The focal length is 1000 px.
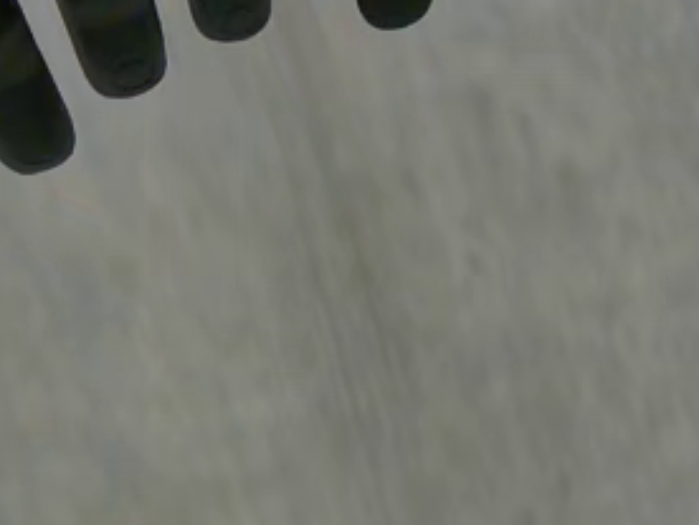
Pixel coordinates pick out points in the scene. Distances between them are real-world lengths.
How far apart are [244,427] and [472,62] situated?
320mm

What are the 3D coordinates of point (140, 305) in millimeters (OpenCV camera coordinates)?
(-140, 31, 687)

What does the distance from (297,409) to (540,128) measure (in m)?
0.286

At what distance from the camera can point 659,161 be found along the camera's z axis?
31.54 inches

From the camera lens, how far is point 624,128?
796 millimetres

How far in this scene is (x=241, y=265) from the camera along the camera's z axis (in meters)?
0.707

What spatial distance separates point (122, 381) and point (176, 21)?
247mm

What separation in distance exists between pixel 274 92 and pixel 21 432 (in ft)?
0.948

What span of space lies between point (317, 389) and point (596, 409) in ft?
0.733

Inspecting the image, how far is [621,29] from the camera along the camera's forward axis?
0.804 metres

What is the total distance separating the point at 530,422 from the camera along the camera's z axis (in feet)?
2.452

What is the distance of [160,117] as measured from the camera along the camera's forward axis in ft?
2.316

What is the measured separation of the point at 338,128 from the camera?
73.6cm

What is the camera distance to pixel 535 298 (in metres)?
0.760

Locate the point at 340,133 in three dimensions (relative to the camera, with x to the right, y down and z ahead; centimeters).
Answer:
(-0.5, -9.0, 73.6)

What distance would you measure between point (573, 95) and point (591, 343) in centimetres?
19.3

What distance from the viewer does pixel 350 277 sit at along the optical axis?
726 mm

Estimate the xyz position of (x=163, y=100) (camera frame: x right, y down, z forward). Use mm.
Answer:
(-125, -107, 708)
